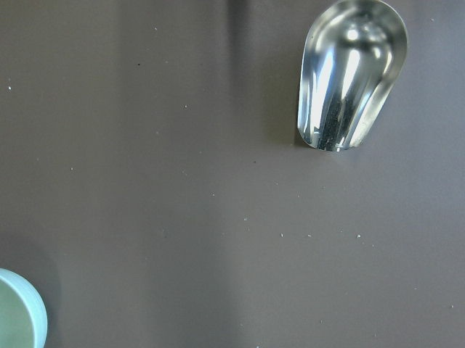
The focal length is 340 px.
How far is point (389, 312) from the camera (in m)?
0.351
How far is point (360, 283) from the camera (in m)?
0.353
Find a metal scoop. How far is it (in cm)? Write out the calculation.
Location: (349, 72)
Edges: (300, 68), (395, 81)
Size in the image = √((395 − 300)² + (81 − 68)²) = 96 px
Physical size ≈ 9.2 cm
Distance = focal length × physical size / size in the image = 340 × 9.2 / 96 = 32.6 cm
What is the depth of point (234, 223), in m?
0.360
